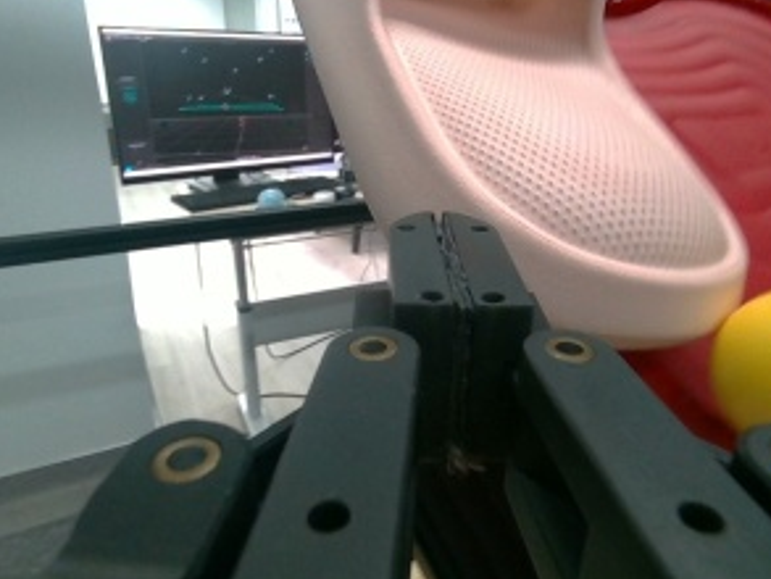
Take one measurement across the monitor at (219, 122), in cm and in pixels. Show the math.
Physical size ≈ 36.3 cm
Edges: (215, 32), (222, 177)
Apparent size = √((222 - 215)² + (177 - 32)²) = 145 px
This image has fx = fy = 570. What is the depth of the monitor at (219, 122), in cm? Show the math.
Depth = focal length × physical size / apparent size = 570 × 36.3 / 145 = 142.7 cm
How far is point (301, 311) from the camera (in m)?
1.80
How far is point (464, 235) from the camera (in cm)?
11.6
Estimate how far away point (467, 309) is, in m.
0.09
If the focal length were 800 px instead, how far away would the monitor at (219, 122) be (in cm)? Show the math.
Depth = focal length × physical size / apparent size = 800 × 36.3 / 145 = 200.3 cm
